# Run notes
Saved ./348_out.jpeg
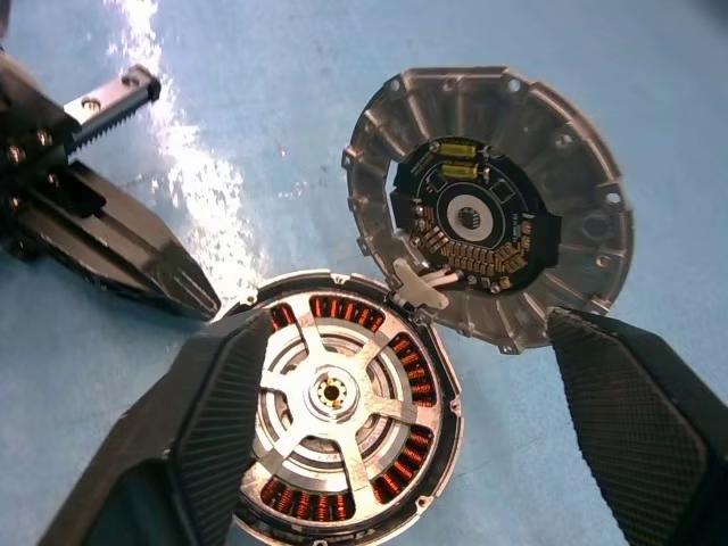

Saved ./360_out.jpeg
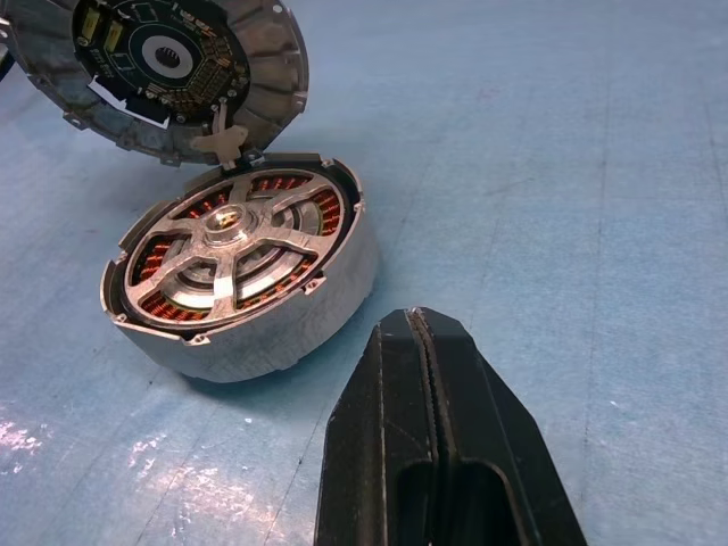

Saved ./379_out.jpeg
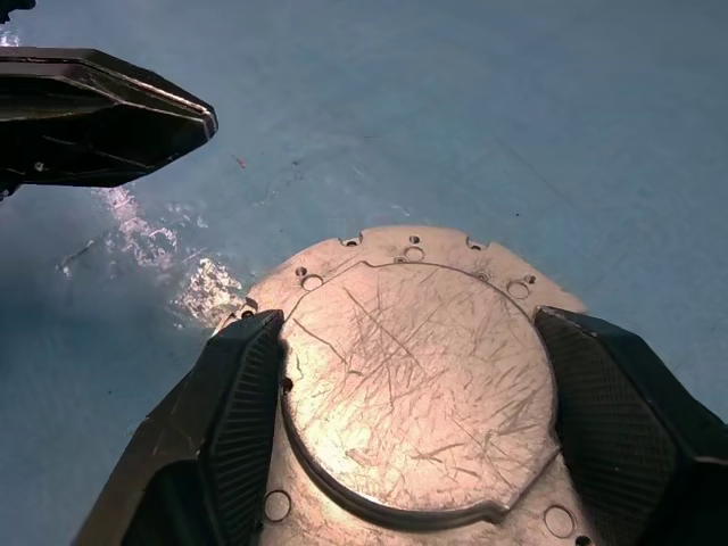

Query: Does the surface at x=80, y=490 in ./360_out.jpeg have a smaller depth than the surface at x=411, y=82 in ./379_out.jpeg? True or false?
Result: true
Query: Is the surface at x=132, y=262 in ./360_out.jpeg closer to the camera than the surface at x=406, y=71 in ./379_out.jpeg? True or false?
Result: true
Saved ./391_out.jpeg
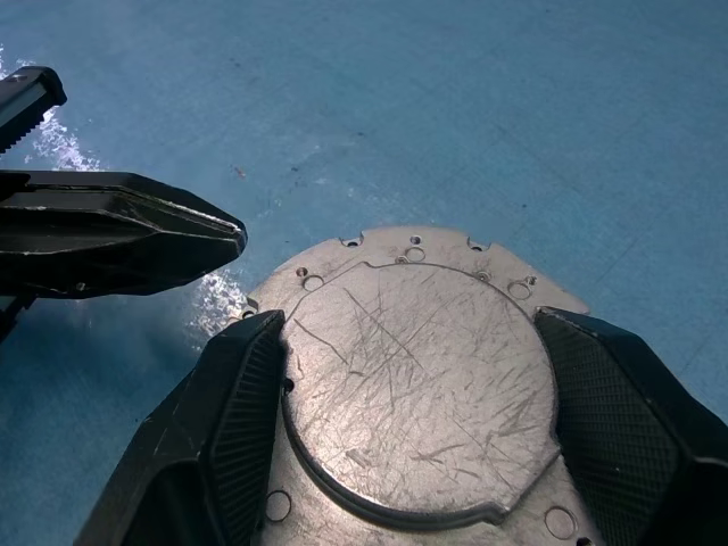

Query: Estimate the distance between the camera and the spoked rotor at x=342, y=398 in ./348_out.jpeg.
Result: 160 mm
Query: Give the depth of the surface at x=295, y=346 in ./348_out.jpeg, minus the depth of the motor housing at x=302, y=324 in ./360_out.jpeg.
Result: 30 mm
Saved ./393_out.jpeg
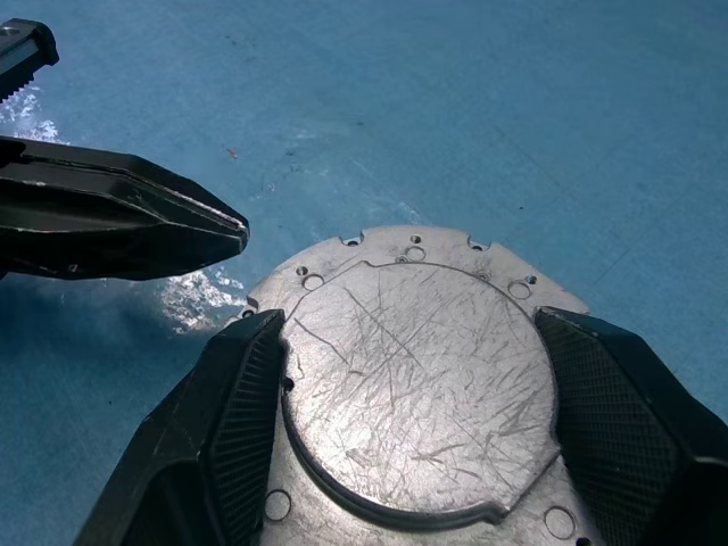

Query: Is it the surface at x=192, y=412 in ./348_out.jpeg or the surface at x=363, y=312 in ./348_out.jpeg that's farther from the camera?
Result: the surface at x=363, y=312 in ./348_out.jpeg
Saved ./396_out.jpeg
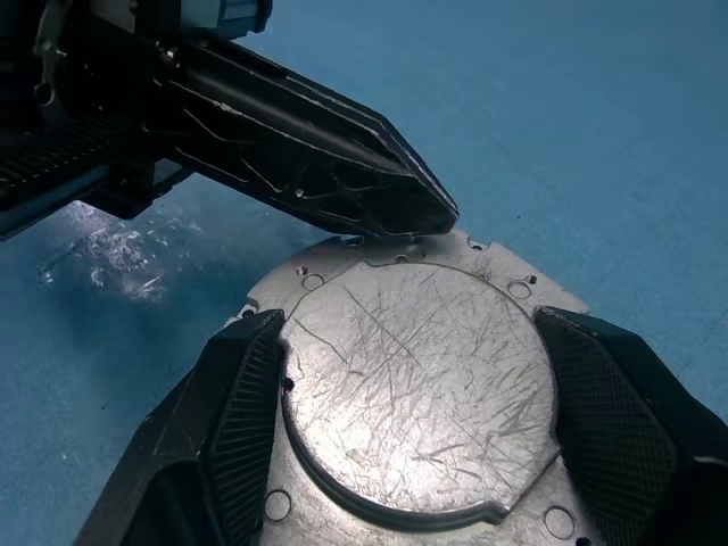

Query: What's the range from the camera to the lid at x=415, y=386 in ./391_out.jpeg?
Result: 87 mm
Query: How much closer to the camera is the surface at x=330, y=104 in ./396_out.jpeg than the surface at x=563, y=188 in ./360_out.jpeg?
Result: 84 mm
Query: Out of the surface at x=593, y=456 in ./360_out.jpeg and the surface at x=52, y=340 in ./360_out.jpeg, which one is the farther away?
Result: the surface at x=52, y=340 in ./360_out.jpeg
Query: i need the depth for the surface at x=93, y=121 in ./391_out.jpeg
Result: 239 mm
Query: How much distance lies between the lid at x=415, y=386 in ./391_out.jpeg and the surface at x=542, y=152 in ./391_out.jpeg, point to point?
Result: 153 mm
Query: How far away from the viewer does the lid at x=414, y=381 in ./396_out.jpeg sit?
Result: 90 mm
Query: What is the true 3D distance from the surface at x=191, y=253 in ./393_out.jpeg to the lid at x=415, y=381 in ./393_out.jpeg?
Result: 59 mm
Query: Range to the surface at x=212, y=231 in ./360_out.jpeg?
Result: 161 mm
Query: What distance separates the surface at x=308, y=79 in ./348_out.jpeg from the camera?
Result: 272 mm
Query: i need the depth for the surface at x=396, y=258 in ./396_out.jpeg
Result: 113 mm
